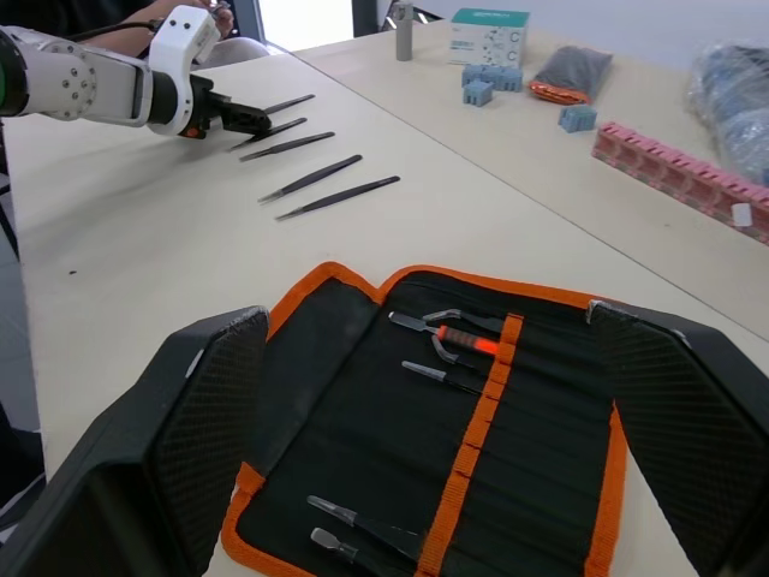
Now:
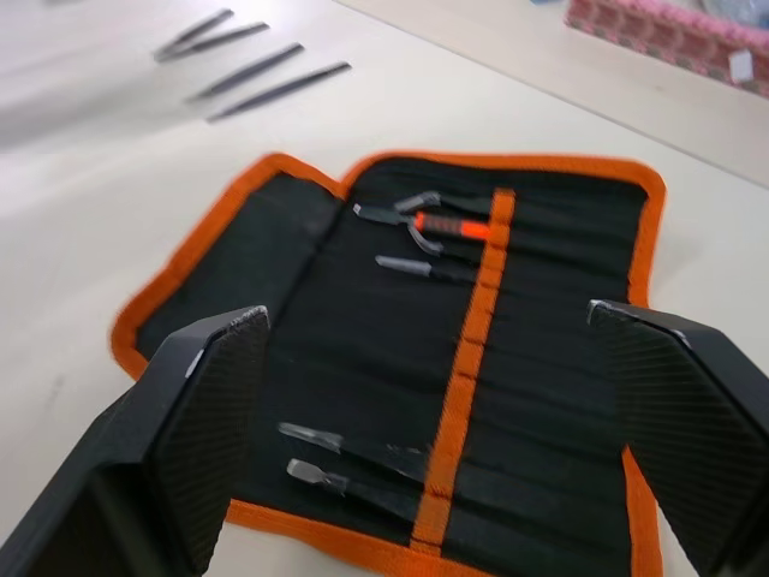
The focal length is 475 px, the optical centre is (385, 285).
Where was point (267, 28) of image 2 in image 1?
[333, 136]
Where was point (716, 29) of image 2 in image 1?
[721, 181]
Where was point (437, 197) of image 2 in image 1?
[458, 313]
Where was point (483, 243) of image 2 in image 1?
[492, 358]
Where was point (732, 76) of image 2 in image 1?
[734, 222]
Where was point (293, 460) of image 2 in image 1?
[316, 528]
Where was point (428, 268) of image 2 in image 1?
[443, 375]
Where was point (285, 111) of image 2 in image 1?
[341, 218]
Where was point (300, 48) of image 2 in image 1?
[360, 160]
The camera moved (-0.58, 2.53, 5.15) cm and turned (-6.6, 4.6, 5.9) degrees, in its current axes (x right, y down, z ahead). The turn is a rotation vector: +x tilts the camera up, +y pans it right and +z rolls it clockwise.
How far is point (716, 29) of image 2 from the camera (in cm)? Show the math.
Match in image 1: (721, 181)
Lens distortion: small
Corrected for the turn = (721, 181) rotated by (6.6, -4.6, -5.9) degrees = (663, 97)
Shift in y = 97 - 29 = 68 px
Pixels from centre = 97 - 285 = -188 px
Depth = (focal length * move down - pixels from centre * move ahead) / shift = (475 * 2.53 - (-188) * 5.15) / 68 = (1201.75 - (-968.2)) / 68 = 2169.95 / 68 = 31.9 cm
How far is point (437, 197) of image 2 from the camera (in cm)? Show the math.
Match in image 1: (458, 313)
Lens distortion: small
Corrected for the turn = (458, 313) rotated by (6.6, -4.6, -5.9) degrees = (419, 253)
Shift in y = 253 - 197 = 56 px
Pixels from centre = 253 - 285 = -32 px
Depth = (focal length * move down - pixels from centre * move ahead) / shift = (475 * 2.53 - (-32) * 5.15) / 56 = (1201.75 - (-164.8)) / 56 = 1366.55 / 56 = 24.4 cm
